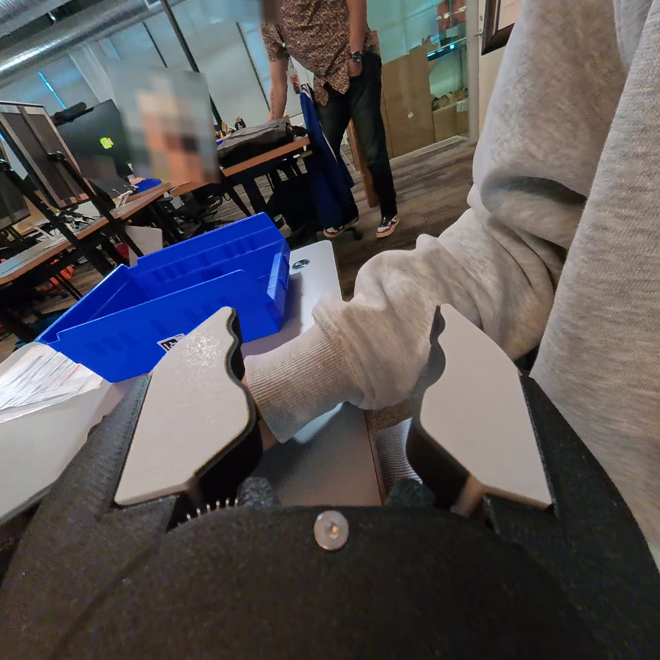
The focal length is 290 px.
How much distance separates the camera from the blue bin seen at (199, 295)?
About 0.34 metres from the camera.
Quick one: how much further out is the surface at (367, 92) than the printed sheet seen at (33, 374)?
It's 1.11 metres deeper.
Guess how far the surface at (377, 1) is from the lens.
It's about 3.89 metres away.
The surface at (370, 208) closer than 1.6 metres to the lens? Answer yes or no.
no
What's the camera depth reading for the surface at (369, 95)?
1.66 metres.
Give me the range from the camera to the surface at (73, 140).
4.76 metres or so.
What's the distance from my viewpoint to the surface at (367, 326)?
It's roughly 0.21 metres from the lens.
